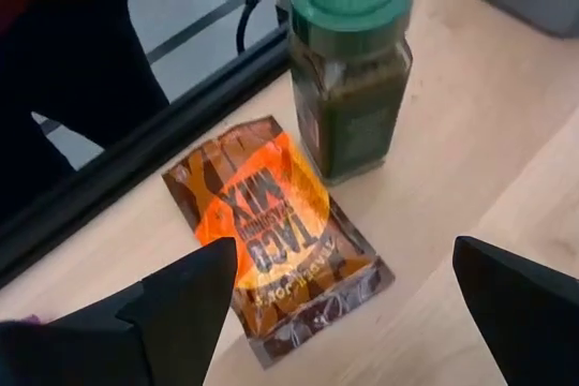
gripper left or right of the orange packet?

right

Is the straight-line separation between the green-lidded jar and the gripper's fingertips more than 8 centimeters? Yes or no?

No

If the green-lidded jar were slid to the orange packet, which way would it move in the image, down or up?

down

